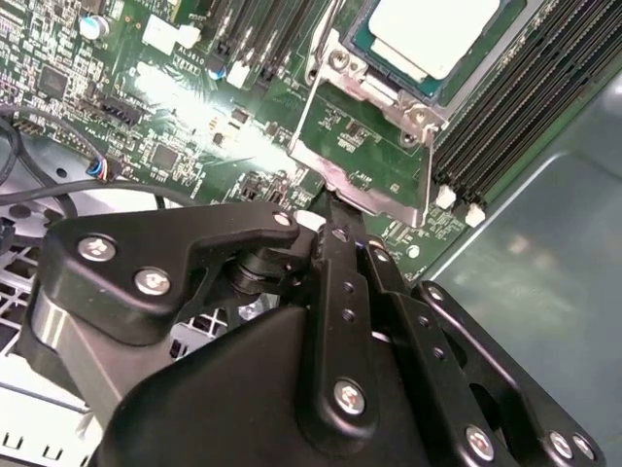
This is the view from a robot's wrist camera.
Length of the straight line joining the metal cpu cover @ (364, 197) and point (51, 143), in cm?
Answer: Somewhere around 17.1 cm.
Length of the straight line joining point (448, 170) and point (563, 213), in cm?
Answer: Somewhere around 6.2 cm.
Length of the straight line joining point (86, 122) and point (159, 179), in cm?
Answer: Somewhere around 4.3 cm.
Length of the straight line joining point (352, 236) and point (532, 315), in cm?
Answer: Somewhere around 19.8 cm.
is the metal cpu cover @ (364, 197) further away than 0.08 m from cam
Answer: Yes.
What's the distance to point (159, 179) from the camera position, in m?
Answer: Looks like 0.204 m.
